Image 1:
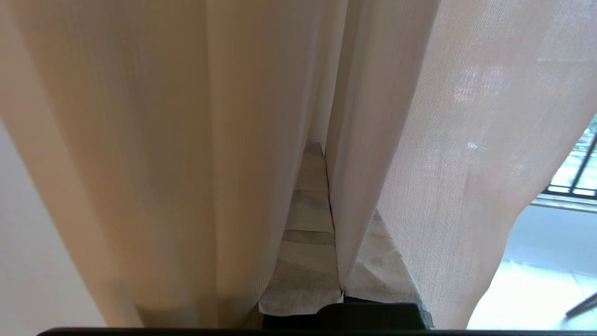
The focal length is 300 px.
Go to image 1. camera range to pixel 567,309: 1.31 m
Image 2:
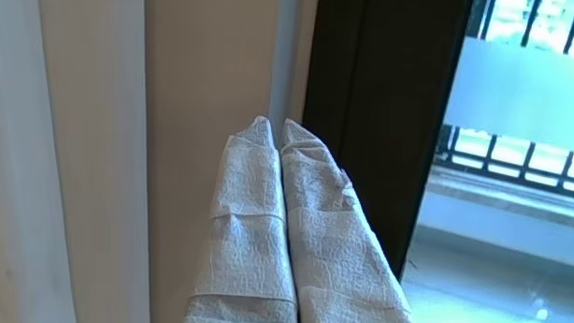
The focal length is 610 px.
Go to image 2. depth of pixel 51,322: 0.44 m
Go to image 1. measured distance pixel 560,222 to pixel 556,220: 0.02 m
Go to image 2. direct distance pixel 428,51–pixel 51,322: 0.33 m
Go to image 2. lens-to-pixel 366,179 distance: 0.49 m
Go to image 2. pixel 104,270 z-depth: 0.44 m
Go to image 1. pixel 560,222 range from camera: 1.41 m
